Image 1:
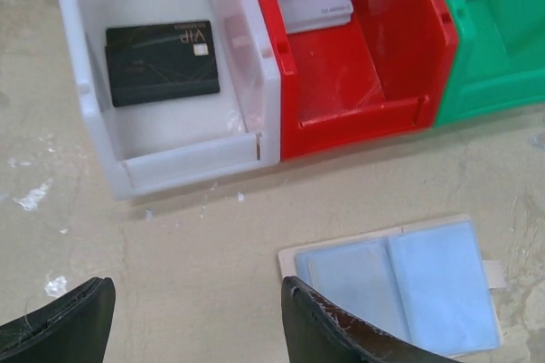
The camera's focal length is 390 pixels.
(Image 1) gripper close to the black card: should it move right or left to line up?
left
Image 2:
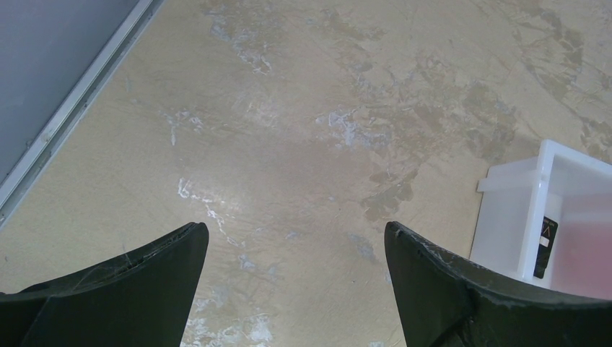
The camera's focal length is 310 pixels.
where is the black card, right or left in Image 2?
right
